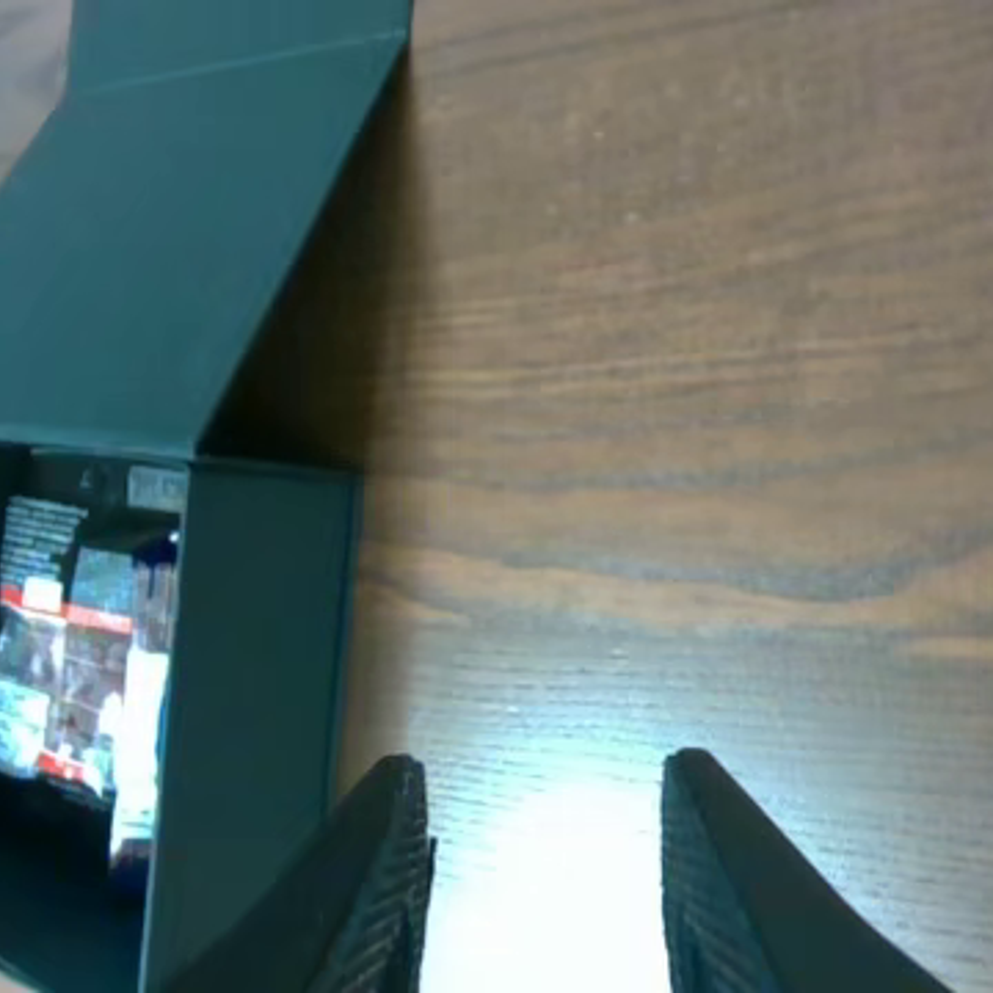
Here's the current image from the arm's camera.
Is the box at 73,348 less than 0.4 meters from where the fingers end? yes
